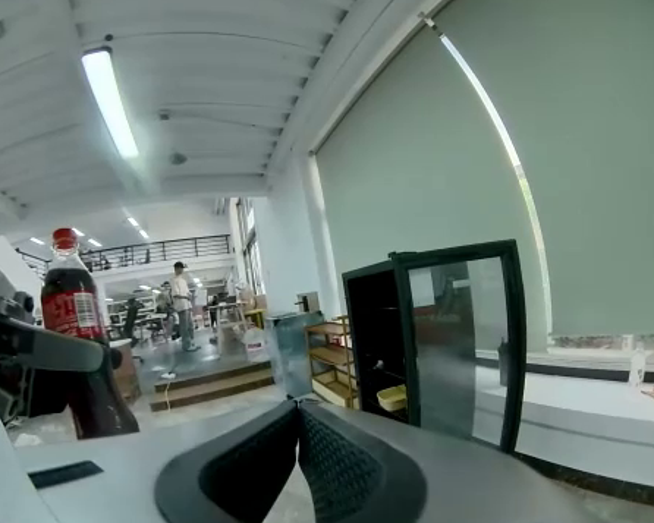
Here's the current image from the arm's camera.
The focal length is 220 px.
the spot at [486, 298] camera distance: 67.2 centimetres
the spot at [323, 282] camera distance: 235.1 centimetres
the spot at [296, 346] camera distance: 204.5 centimetres
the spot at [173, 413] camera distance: 164.5 centimetres
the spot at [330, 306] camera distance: 232.0 centimetres
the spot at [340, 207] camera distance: 231.1 centimetres
